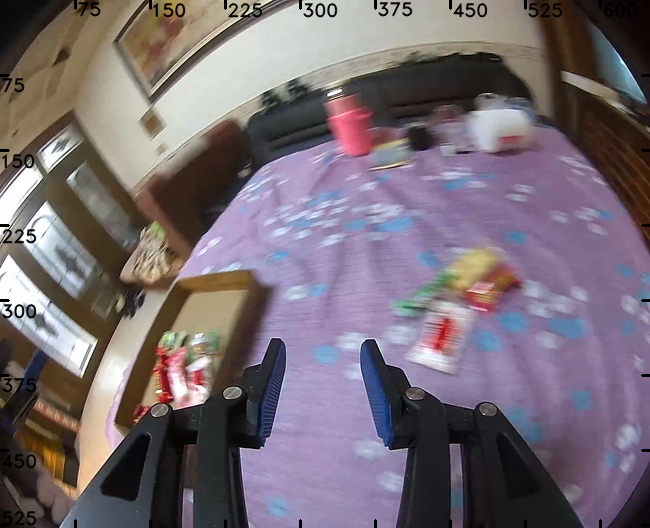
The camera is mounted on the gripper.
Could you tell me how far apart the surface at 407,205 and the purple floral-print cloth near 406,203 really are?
roughly 0.4 cm
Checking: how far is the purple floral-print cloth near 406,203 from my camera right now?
roughly 34.5 cm
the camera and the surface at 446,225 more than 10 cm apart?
yep
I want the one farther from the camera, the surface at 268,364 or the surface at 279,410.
the surface at 279,410
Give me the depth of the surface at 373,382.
roughly 9.1 cm
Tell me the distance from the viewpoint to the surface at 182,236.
roughly 129.6 cm
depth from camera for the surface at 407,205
roughly 34.2 cm
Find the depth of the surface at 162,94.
roughly 139.6 cm
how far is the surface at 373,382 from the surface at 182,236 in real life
roughly 149.7 cm
